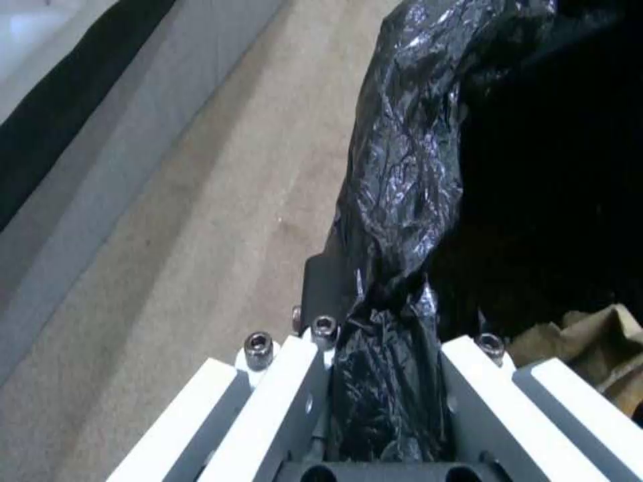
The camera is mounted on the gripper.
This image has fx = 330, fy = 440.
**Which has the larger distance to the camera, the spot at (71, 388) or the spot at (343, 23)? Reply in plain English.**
The spot at (343, 23), it's more distant.

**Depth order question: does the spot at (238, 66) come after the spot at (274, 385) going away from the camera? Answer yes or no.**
Yes

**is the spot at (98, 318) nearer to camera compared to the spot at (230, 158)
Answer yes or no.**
Yes

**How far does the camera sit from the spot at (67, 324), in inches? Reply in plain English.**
It's 17.8 inches away.

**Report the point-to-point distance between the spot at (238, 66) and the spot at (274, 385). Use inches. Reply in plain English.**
27.6 inches

